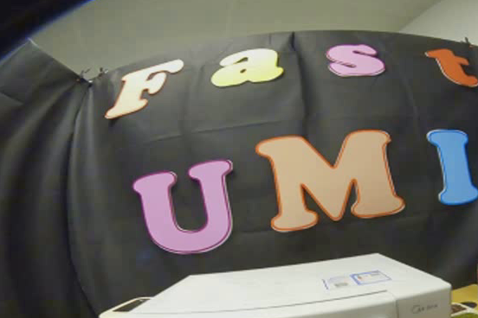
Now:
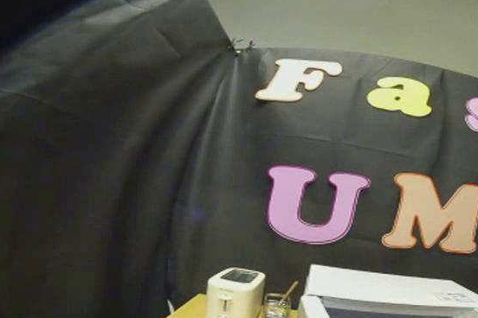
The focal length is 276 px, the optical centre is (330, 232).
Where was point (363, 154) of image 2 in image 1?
[218, 136]
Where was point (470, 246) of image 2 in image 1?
[395, 204]
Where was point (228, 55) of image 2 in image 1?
[79, 87]
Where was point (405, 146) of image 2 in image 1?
[263, 114]
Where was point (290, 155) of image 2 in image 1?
[149, 163]
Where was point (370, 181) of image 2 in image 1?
[231, 162]
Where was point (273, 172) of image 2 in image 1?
[137, 186]
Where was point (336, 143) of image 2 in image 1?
[187, 135]
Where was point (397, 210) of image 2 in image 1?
[275, 185]
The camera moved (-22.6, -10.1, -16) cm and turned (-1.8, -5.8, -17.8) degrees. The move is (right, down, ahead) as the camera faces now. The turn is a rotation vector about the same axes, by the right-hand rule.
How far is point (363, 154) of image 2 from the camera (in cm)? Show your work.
Same point in image 1: (218, 136)
Lens distortion: too large to triangulate
Depth by eye ≈ 82.2 cm
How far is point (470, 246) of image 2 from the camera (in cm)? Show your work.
Same point in image 1: (395, 204)
Lens distortion: too large to triangulate
Depth by eye ≈ 87.2 cm
